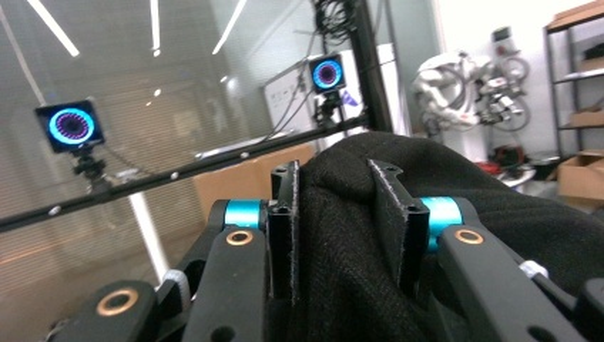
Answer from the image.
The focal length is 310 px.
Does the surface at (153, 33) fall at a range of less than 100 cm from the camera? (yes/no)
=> No.
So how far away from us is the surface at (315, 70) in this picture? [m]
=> Roughly 1.108 m.
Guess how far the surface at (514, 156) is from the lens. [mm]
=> Roughly 2849 mm.
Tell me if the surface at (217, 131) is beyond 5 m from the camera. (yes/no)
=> No.
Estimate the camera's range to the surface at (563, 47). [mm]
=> Roughly 2623 mm.
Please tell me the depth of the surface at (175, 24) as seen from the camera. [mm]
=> Roughly 2154 mm.
